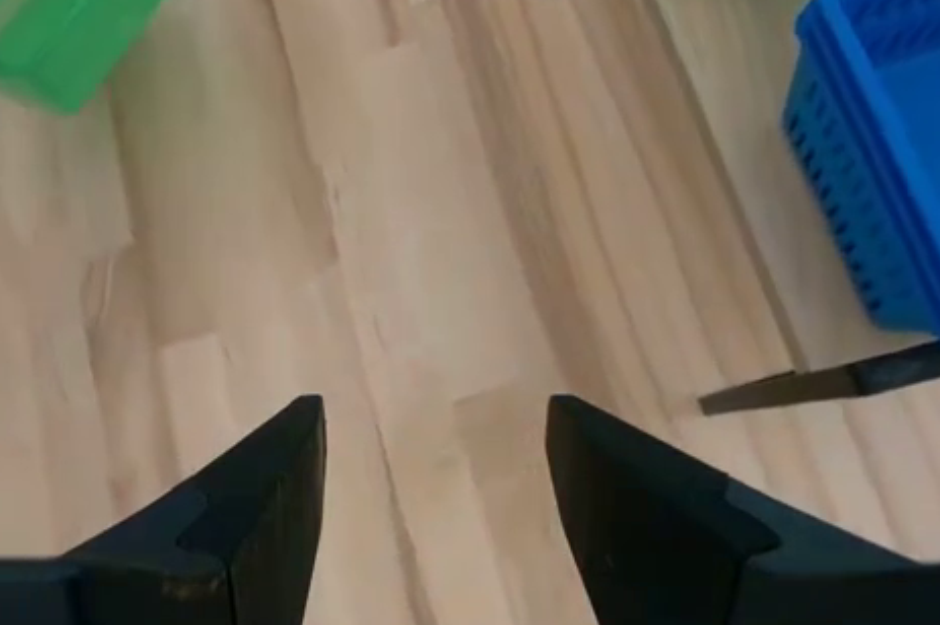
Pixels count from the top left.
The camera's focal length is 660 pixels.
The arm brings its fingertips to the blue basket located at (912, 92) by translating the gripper 17.5 cm right, 4.6 cm up and 14.6 cm forward.
